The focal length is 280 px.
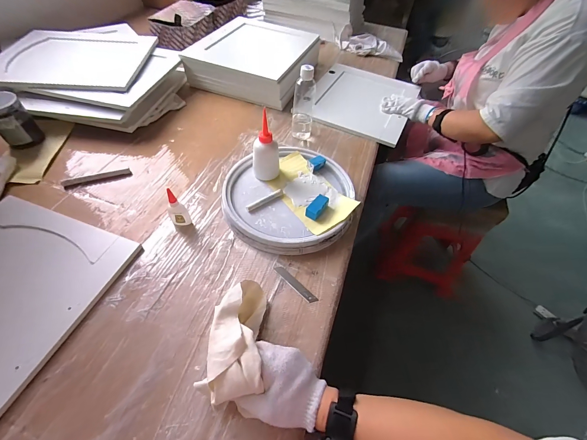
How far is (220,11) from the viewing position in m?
1.15

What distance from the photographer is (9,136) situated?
689 mm

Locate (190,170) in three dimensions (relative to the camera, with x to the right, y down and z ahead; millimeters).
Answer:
(-259, -125, 708)

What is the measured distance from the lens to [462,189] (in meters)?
0.86

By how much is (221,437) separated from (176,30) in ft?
3.95

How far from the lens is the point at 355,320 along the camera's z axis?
1.32 metres

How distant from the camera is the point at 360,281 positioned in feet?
4.47

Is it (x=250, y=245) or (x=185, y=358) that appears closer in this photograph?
(x=185, y=358)

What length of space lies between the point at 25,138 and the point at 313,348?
847 mm

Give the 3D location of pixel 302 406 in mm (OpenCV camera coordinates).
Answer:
(12, 242, 365)

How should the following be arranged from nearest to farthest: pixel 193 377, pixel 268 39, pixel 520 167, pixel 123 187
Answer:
pixel 193 377 < pixel 123 187 < pixel 520 167 < pixel 268 39

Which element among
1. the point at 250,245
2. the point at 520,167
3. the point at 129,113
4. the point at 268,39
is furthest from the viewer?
the point at 268,39

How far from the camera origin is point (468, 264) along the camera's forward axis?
4.614 feet

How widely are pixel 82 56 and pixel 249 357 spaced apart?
979 millimetres

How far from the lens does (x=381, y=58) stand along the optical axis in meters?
1.16

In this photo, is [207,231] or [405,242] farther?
[405,242]

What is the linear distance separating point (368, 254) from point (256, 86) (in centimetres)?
88.7

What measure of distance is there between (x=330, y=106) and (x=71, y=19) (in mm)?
1164

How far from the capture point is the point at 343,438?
0.36 metres

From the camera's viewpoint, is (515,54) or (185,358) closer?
(185,358)

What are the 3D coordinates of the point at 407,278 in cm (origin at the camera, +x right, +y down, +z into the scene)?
(54.1, 27.8, 133.7)

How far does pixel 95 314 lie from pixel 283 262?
33.6 centimetres

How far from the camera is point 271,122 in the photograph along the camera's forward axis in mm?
855
